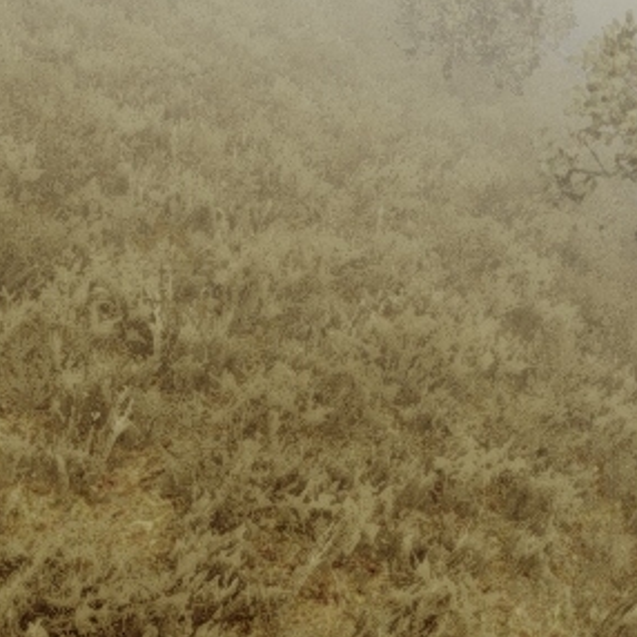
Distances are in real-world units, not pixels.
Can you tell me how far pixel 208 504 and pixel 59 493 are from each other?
2.45 ft

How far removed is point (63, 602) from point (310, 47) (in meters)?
7.48

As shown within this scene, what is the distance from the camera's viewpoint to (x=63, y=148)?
208 inches

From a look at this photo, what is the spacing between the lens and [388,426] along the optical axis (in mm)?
4738

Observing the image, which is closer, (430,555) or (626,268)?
(430,555)

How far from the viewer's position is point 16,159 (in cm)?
515

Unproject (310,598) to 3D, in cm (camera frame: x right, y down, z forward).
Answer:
(-1, 138, 360)

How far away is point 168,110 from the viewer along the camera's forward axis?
7.09 m

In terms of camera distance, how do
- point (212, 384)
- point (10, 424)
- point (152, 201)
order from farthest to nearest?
point (152, 201), point (212, 384), point (10, 424)

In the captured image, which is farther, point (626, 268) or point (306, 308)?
point (626, 268)

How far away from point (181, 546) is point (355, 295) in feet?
9.08

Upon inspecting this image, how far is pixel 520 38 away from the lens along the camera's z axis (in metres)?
10.7

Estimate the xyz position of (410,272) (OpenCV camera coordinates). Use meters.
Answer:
(0.78, -0.37, 5.69)

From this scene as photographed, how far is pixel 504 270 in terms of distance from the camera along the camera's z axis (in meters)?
6.10

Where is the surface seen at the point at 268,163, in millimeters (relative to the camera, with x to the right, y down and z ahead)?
(-364, -1301, 6179)

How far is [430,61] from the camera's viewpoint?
10.5m

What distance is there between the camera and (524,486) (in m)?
4.20

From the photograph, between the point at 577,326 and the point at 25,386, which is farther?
the point at 577,326

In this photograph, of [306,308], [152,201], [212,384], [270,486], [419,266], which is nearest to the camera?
[270,486]

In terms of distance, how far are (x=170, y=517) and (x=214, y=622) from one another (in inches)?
27.0

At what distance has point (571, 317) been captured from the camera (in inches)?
230

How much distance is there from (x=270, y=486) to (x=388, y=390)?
3.26 ft

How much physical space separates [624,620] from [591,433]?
141cm
